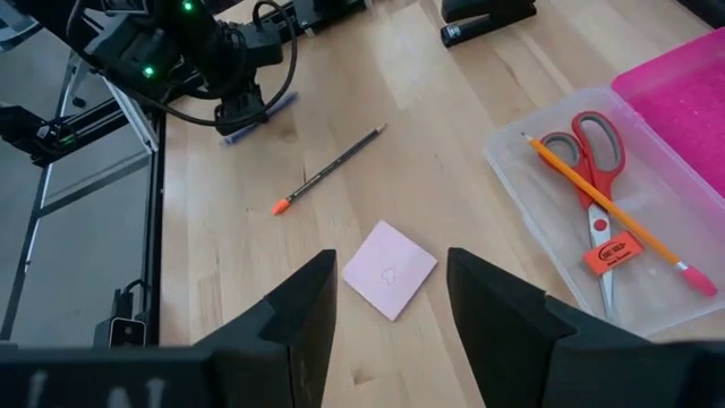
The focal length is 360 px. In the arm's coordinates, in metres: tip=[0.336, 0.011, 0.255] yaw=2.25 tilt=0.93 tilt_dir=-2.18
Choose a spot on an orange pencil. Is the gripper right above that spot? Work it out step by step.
Orange pencil: pixel (696, 278)
Spot straight below the gripper: (474, 361)
Gap right in the image ≈ 0.178 m
Gap up in the image ≈ 0.053 m
Image right, in the arm's axes = (cos(yaw), sin(yaw)) = (cos(2.25), sin(2.25)) = (-0.628, 0.778)
Image up, in the arm's axes = (-sin(yaw), cos(yaw)) = (-0.778, -0.628)
Move = gap right × image right + gap up × image up = 0.178 × (-0.628, 0.778) + 0.053 × (-0.778, -0.628) = (-0.153, 0.105) m
Target = tip + move = (0.336, 0.011) + (-0.153, 0.105) = (0.183, 0.116) m
Length of the move = √((-0.153)² + 0.105²) = 0.186 m
Lined up (within 0.02 m)? 0.186 ≥ 0.02, so no
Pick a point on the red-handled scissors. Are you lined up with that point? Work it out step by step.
Red-handled scissors: pixel (600, 175)
Spot straight below the gripper: (474, 361)
Gap right in the image ≈ 0.140 m
Gap up in the image ≈ 0.156 m
Image right, in the arm's axes = (cos(yaw), sin(yaw)) = (cos(2.25), sin(2.25)) = (-0.628, 0.778)
Image up, in the arm's axes = (-sin(yaw), cos(yaw)) = (-0.778, -0.628)
Move = gap right × image right + gap up × image up = 0.140 × (-0.628, 0.778) + 0.156 × (-0.778, -0.628) = (-0.209, 0.011) m
Target = tip + move = (0.336, 0.011) + (-0.209, 0.011) = (0.127, 0.022) m
Length of the move = √((-0.209)² + 0.011²) = 0.209 m
Lined up (within 0.02 m)? 0.209 ≥ 0.02, so no
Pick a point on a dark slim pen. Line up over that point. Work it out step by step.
Dark slim pen: pixel (283, 204)
Spot straight below the gripper: (474, 361)
Gap right in the image ≈ -0.205 m
Gap up in the image ≈ 0.191 m
Image right, in the arm's axes = (cos(yaw), sin(yaw)) = (cos(2.25), sin(2.25)) = (-0.628, 0.778)
Image up, in the arm's axes = (-sin(yaw), cos(yaw)) = (-0.778, -0.628)
Move = gap right × image right + gap up × image up = -0.205 × (-0.628, 0.778) + 0.191 × (-0.778, -0.628) = (-0.020, -0.279) m
Target = tip + move = (0.336, 0.011) + (-0.020, -0.279) = (0.316, -0.268) m
Length of the move = √((-0.020)² + (-0.279)²) = 0.280 m
Lined up before the move (within 0.02 m)? 0.280 ≥ 0.02, so no
